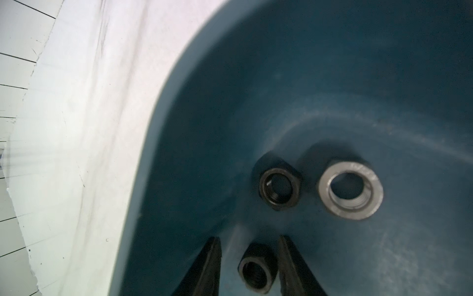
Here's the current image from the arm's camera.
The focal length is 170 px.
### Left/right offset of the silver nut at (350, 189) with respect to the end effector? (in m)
0.05 meters right

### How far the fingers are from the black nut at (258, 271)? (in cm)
2 centimeters

